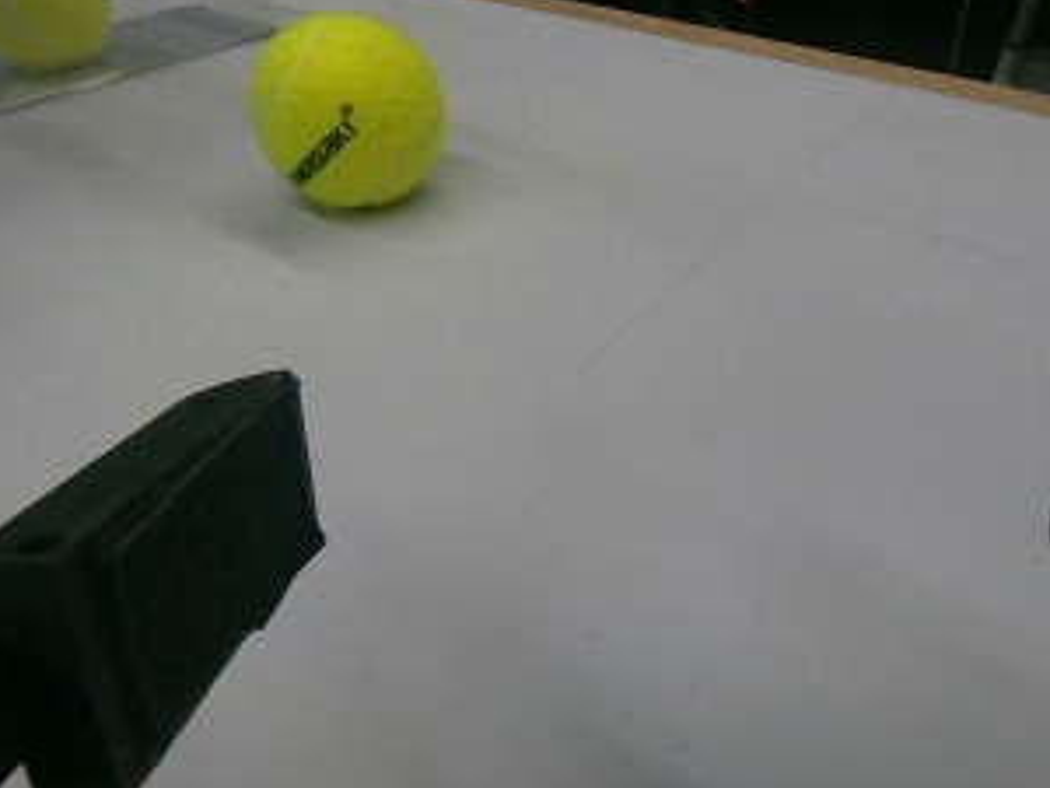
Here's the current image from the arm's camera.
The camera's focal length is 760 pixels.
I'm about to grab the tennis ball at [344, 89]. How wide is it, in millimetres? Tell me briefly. A gripper closing on the tennis ball at [344, 89] needs an opening of about 61 mm.
